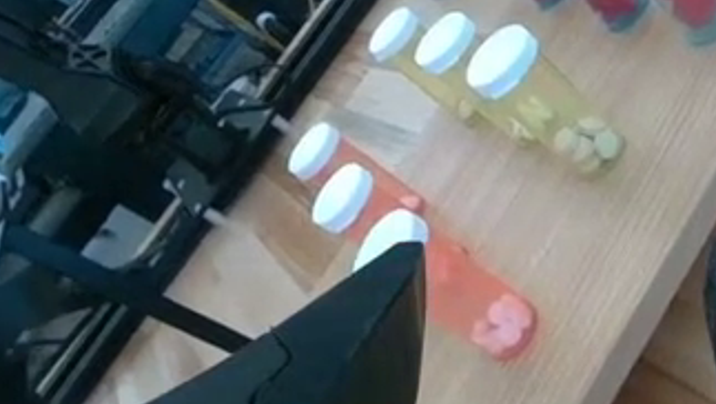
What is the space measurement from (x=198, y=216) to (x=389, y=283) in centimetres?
65.5

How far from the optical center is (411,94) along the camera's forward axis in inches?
21.04

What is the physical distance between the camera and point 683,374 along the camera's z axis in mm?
243

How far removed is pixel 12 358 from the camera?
0.449 metres

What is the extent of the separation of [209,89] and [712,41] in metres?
0.552

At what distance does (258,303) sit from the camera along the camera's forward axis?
578mm

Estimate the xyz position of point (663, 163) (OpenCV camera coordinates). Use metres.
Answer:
(0.108, -0.013, 0.240)

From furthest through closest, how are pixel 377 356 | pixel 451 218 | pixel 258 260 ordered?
pixel 258 260, pixel 451 218, pixel 377 356

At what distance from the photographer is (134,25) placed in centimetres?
133.5

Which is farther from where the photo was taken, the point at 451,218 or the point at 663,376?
the point at 451,218

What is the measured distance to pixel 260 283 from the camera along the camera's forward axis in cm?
59.6

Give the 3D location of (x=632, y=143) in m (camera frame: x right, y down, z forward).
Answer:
(0.104, -0.022, 0.259)

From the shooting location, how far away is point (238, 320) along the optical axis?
58.9 cm

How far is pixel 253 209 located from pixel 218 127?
0.278 ft

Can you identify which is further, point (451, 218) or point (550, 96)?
point (451, 218)

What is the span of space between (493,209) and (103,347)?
25.11 inches

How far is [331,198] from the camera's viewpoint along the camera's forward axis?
0.275 metres

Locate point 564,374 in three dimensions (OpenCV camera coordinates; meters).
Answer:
(0.067, 0.056, 0.228)

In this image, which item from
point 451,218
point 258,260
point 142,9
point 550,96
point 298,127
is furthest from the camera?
point 142,9

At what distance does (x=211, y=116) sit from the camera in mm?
710

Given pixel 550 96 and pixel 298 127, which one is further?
pixel 298 127

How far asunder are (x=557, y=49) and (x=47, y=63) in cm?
45.3

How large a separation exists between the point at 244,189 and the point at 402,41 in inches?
17.69
